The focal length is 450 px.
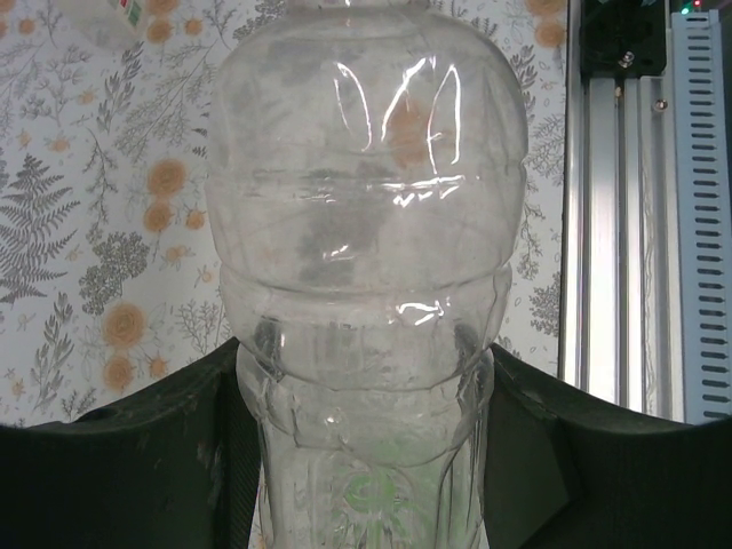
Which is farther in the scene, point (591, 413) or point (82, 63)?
point (82, 63)

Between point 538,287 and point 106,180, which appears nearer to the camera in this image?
point 538,287

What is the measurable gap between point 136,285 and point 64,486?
0.40 meters

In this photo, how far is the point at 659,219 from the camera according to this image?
373 mm

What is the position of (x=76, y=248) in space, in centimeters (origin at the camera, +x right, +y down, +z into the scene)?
(-27.8, -2.6, 43.2)

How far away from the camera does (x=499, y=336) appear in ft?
1.20

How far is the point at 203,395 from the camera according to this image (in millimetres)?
87

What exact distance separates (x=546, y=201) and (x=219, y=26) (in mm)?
381

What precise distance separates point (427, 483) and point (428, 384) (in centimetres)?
2.0

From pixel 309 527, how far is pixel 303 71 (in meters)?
0.09

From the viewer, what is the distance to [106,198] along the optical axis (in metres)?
0.44

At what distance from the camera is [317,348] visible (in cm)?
7.6

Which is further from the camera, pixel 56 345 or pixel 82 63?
pixel 82 63

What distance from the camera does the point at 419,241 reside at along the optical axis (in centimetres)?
7.6

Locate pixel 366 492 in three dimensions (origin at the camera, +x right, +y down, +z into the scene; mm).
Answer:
(1, 40, 83)

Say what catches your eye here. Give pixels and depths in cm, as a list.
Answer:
- rail [641,206]: 37.8 cm
- bottle [366,219]: 7.5 cm

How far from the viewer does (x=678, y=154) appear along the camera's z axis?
38.4 centimetres

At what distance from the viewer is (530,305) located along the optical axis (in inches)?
14.55
